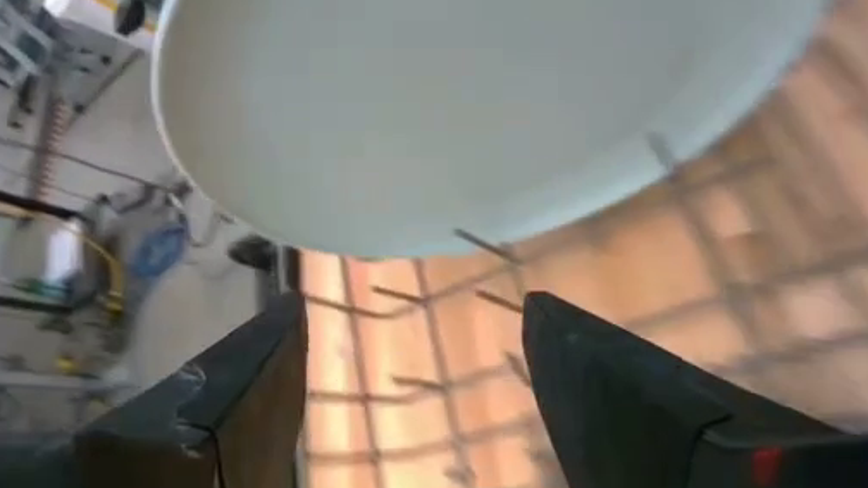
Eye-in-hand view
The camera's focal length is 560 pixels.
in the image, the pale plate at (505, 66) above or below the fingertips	above
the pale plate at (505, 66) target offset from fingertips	45mm to the right; 39mm up; 139mm forward
